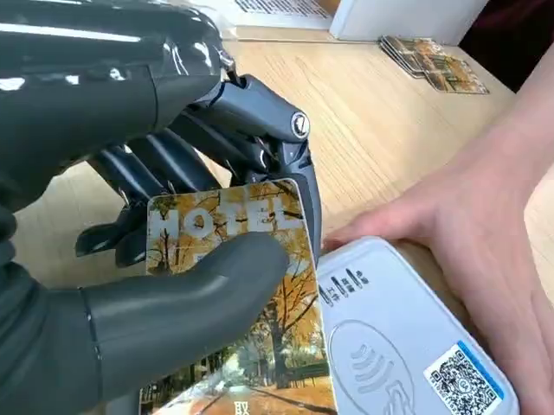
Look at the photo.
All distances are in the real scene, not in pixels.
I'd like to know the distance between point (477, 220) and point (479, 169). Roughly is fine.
4cm
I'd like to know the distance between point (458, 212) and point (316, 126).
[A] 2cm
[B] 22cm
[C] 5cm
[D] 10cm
[D] 10cm
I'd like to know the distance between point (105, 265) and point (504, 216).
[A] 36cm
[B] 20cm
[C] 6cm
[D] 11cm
[B] 20cm
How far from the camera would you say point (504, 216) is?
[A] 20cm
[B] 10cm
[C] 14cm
[A] 20cm
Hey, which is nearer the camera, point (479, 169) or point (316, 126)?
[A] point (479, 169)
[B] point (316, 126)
[A] point (479, 169)
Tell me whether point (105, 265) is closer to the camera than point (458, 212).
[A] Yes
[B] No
[A] Yes
